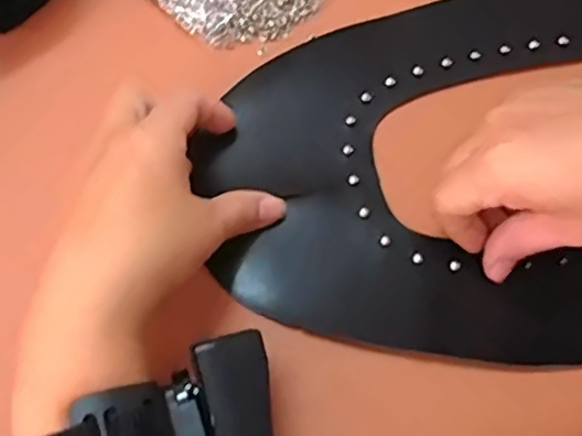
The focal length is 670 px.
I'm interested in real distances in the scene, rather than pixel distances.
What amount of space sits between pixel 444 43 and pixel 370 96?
0.198 feet

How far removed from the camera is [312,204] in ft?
1.128

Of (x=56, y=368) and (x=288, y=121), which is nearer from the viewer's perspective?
(x=56, y=368)

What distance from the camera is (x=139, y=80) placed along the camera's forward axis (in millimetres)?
367

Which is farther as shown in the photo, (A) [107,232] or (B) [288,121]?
(B) [288,121]

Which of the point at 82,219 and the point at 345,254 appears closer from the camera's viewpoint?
the point at 82,219

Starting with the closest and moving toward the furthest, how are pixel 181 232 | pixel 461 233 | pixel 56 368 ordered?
pixel 56 368, pixel 181 232, pixel 461 233

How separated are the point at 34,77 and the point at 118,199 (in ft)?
0.508

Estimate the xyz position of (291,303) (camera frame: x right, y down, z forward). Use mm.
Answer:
(0, 39, 322)

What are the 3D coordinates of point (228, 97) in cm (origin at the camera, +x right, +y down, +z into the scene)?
(-3.5, -6.9, 37.1)

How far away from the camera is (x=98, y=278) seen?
242 millimetres

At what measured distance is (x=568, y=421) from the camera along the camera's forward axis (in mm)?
323

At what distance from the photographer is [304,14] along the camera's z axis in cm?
39.4

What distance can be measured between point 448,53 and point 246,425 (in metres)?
0.240

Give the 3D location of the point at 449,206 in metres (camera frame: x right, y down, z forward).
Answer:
(0.070, -0.006, 0.304)

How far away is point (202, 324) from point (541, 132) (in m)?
0.167

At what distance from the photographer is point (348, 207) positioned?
0.344 meters

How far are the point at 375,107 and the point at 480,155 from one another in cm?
9.4

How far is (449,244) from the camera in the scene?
1.108 ft

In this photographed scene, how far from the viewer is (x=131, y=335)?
243mm

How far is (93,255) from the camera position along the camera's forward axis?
0.805 ft

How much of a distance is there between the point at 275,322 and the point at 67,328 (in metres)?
0.106

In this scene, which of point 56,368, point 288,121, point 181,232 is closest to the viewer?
point 56,368
